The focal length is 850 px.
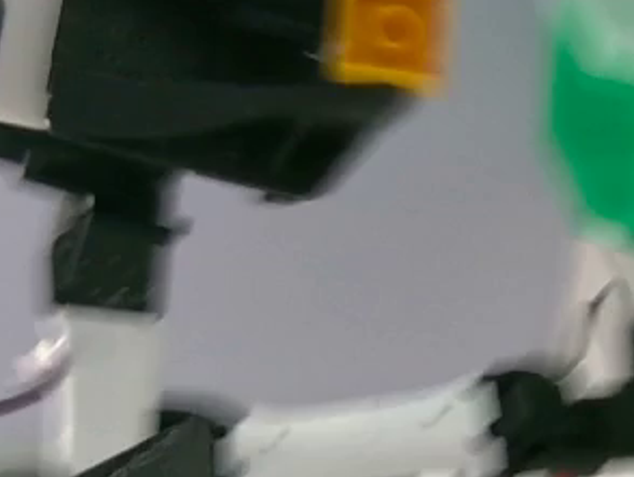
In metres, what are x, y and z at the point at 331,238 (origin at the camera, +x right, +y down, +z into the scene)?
(0.016, 0.001, 0.893)

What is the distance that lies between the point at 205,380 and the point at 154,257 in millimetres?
571

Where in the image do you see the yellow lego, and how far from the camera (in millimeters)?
[384, 31], 263 millimeters

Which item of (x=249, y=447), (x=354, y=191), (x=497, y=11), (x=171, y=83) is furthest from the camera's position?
(x=354, y=191)

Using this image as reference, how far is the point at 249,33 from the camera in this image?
0.999 ft

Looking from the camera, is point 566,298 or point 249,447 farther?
point 566,298

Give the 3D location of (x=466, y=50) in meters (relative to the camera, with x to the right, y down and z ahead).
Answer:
(0.136, -0.169, 0.777)

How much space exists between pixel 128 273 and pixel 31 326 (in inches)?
19.88

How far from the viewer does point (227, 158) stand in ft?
1.048

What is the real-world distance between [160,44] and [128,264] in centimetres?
16.2

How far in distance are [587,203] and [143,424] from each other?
0.328 metres

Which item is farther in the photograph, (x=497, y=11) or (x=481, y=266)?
(x=481, y=266)

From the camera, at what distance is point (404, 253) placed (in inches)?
35.65

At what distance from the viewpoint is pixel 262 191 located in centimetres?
33.3

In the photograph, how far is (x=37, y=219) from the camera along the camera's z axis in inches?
33.12

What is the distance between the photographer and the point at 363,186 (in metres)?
0.857

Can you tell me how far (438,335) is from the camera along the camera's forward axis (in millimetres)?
971

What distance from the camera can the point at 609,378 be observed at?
815 millimetres
